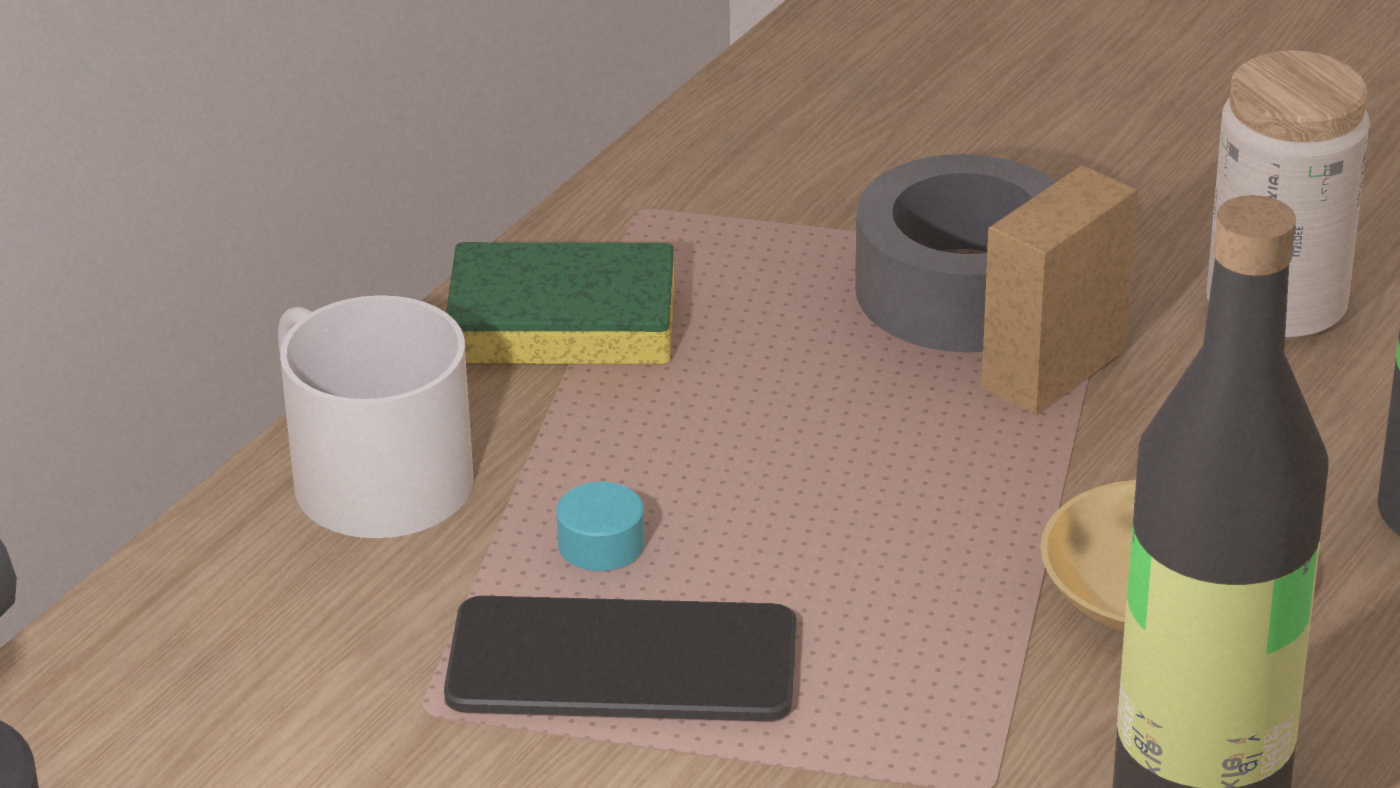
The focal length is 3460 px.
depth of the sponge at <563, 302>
176 centimetres
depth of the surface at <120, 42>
189 centimetres
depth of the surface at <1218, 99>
196 centimetres
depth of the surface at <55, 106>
186 centimetres
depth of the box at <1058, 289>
169 centimetres
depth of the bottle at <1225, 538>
137 centimetres
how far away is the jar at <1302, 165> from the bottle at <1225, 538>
39 centimetres
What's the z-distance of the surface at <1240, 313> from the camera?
133 centimetres
